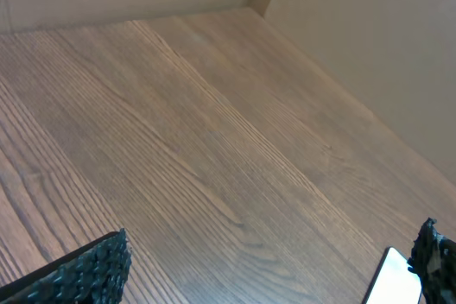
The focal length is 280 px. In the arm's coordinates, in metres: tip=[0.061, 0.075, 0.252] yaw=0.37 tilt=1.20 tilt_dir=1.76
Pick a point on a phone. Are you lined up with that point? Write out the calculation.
Phone: pixel (395, 287)
Going straight down, the gripper lands: below the image
Offset right in the image ≈ 0.353 m
Offset up in the image ≈ 0.083 m
Image right, in the arm's axes = (cos(yaw), sin(yaw)) = (cos(0.37), sin(0.37)) = (0.932, 0.362)
Image up, in the arm's axes = (-sin(yaw), cos(yaw)) = (-0.362, 0.932)
Move = offset right * image right + offset up * image up = 0.353 * (0.932, 0.362) + 0.083 * (-0.362, 0.932) = (0.299, 0.205) m
Goal = tip + move = (0.061, 0.075) + (0.299, 0.205) = (0.360, 0.280) m
Length of the move = sqrt(0.299^2 + 0.205^2) = 0.363 m
Lined up (within 0.02 m)? 0.363 >= 0.02, so no
